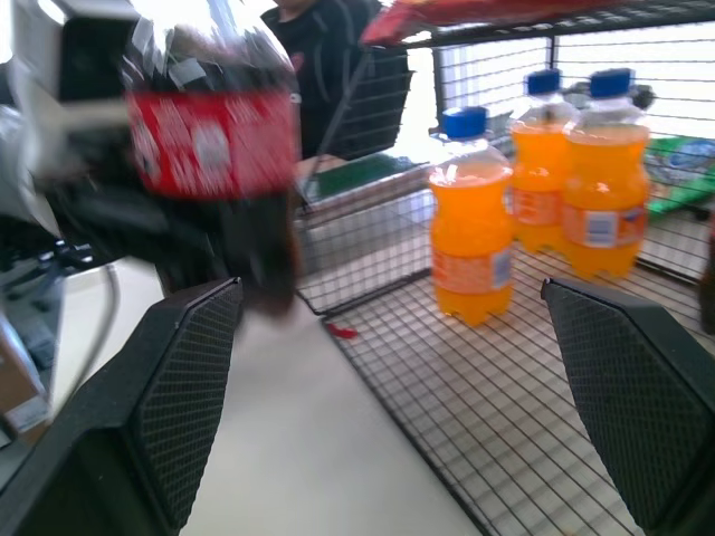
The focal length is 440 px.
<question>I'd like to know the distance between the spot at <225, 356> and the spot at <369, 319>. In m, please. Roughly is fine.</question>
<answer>Looks like 0.30m.</answer>
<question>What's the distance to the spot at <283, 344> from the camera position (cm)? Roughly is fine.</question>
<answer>The camera is 38cm from the spot at <283, 344>.</answer>
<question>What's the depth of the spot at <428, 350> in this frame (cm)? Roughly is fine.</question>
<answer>34cm from the camera.</answer>
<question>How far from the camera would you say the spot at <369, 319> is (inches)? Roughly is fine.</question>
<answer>Around 15in.</answer>
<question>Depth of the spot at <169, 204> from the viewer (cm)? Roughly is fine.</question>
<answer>That's 16cm.</answer>
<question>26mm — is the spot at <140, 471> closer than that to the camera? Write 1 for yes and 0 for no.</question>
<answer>0</answer>
